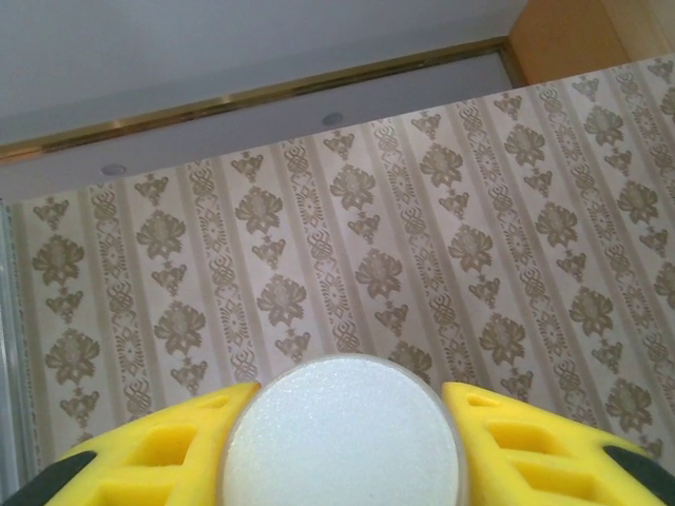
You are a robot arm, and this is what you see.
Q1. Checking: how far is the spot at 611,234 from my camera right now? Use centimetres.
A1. Looks like 61.6 cm.

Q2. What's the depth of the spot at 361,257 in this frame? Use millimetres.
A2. The camera is 587 mm from the spot at 361,257.

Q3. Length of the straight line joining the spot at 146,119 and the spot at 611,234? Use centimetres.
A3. That's roughly 217.7 cm.

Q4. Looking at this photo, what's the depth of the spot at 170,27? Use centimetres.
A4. Estimated at 161.6 cm.

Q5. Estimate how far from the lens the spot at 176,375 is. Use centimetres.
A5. Depth: 53.9 cm.

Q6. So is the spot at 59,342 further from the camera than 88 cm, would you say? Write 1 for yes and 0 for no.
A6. 0

